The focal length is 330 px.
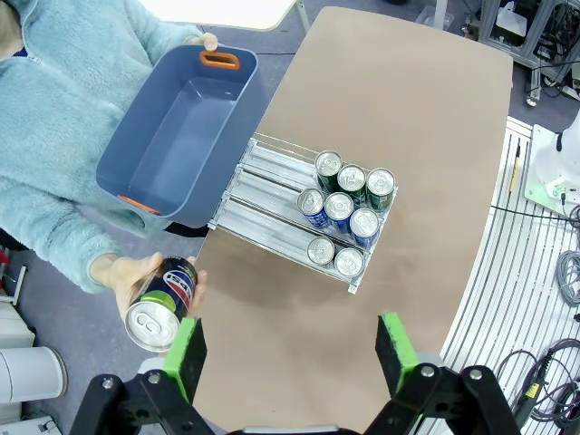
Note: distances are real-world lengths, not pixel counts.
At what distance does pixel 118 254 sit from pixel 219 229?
33.6 cm

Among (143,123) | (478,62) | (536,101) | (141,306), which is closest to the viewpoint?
(141,306)

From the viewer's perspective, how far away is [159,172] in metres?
0.567

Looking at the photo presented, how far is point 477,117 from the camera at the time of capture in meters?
0.687

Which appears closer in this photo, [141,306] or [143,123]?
[141,306]

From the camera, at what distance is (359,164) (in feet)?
2.390

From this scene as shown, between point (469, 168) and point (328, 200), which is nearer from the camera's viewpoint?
point (328, 200)

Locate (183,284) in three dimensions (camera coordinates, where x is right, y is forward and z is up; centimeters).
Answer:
(-10.6, 30.4, -6.2)

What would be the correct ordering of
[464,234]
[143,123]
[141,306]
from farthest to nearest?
[464,234]
[143,123]
[141,306]

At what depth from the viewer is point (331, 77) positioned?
2.617 feet

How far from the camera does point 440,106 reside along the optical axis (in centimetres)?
71.4

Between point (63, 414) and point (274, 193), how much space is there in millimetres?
2454

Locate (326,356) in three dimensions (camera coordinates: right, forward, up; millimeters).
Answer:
(75, 653, -290)

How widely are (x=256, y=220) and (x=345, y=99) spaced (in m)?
0.374

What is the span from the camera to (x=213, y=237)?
2.527ft

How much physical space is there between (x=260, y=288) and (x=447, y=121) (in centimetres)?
59.0

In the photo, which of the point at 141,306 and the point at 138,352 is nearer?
the point at 141,306

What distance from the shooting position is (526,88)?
150.1 centimetres

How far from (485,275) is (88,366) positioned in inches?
90.17

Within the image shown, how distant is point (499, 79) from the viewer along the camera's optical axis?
2.269 ft

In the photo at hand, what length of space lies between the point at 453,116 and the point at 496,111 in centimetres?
12.4

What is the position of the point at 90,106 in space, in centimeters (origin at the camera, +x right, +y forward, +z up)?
(-36.3, 48.7, 20.5)

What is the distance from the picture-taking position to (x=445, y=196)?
668 mm
